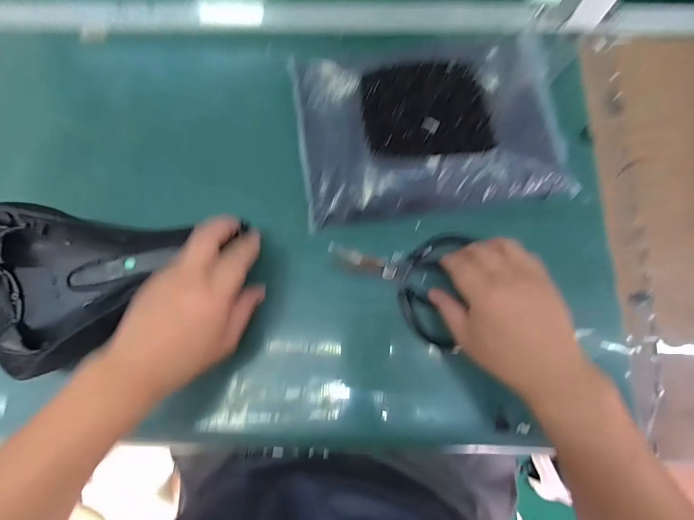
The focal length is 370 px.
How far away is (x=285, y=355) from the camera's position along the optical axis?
0.388m

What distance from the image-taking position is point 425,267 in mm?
407

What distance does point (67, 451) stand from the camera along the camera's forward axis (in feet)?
0.875

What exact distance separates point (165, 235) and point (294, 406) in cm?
21.5

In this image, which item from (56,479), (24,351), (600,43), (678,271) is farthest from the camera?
(600,43)

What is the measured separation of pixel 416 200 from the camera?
40.7 centimetres

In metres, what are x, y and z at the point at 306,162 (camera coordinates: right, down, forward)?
(-0.046, -0.111, 0.424)

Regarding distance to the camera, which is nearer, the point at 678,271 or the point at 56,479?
the point at 56,479

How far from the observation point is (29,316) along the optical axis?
0.365 meters

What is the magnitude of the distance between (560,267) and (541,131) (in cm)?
15.9

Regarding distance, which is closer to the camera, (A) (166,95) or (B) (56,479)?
(B) (56,479)

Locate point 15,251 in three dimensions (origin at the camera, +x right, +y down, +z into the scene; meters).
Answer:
(-0.317, -0.008, 0.356)

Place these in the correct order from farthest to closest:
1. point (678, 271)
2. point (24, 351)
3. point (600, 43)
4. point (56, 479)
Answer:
point (600, 43) > point (678, 271) > point (24, 351) > point (56, 479)

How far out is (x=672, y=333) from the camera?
407mm

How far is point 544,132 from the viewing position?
16.94 inches

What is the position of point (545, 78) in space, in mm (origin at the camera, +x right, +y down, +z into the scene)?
(242, -221, 454)

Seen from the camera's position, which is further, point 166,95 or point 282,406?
point 166,95

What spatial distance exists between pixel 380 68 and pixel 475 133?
0.419 feet

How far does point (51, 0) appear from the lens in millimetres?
507

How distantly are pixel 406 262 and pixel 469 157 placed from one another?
0.421 feet

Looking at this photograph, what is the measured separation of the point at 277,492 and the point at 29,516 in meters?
0.174

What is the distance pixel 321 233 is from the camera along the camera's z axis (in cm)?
40.9

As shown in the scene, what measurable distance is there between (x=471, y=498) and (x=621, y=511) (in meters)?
0.163
